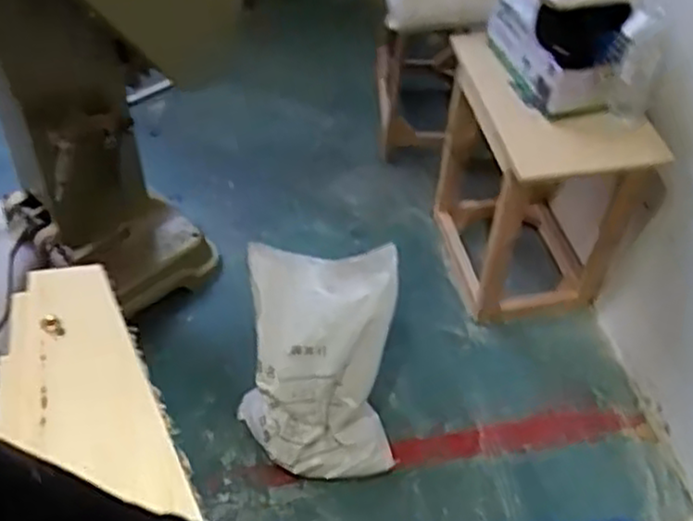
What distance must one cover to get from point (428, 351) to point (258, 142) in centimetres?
74.5

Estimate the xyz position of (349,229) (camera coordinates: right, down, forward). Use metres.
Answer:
(0.008, -0.081, 1.890)

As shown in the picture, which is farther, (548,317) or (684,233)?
(548,317)

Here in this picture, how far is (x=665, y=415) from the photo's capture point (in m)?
1.513

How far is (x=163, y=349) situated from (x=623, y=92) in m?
1.072

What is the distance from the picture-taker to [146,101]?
1.999m

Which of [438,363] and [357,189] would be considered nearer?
[438,363]

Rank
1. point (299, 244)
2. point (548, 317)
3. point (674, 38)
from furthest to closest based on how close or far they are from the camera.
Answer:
1. point (299, 244)
2. point (548, 317)
3. point (674, 38)

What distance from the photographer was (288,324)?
1.413m

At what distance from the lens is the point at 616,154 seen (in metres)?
1.386

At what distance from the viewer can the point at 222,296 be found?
1685 millimetres

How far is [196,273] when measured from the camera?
5.451 ft

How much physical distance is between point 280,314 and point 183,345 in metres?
0.319

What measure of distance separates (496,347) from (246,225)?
0.687 meters

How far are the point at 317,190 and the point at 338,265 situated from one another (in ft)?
1.774

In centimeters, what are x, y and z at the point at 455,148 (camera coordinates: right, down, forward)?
(27.1, -27.8, 181.2)

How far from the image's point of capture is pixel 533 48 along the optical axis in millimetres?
1383

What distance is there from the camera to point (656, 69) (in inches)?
51.86

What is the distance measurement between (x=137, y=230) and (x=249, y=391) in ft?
1.460

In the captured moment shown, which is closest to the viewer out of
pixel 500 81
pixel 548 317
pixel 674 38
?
pixel 674 38

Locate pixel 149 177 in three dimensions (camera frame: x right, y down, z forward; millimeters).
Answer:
(-500, -210, 1838)

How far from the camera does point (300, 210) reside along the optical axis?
6.189ft

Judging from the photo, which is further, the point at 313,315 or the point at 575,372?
the point at 575,372
